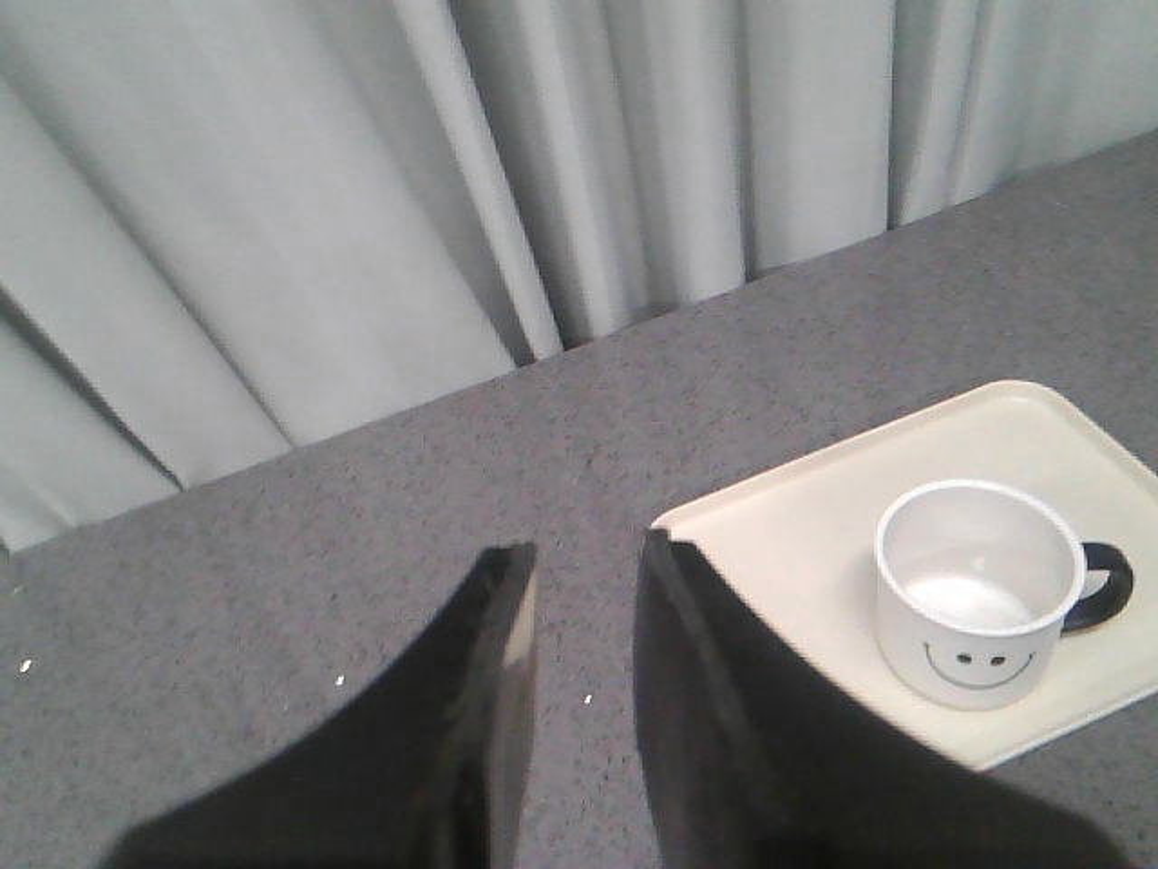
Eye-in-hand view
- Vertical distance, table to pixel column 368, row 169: 8.2 inches
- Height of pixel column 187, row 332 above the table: 5.4 inches
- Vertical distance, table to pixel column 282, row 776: 16.5 inches
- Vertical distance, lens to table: 18.9 inches
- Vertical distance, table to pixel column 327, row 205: 7.6 inches
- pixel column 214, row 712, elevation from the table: 0.0 inches
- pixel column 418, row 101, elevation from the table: 9.1 inches
